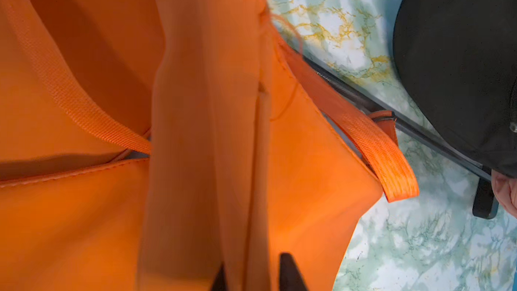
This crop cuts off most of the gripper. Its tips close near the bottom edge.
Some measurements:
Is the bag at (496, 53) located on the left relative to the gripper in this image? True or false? False
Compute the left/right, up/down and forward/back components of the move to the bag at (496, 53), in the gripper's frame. Right by 272 millimetres, up by 32 millimetres, forward by 219 millimetres
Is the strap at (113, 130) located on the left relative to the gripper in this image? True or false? True
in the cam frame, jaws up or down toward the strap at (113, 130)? Up
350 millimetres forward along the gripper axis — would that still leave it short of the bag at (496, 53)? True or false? False
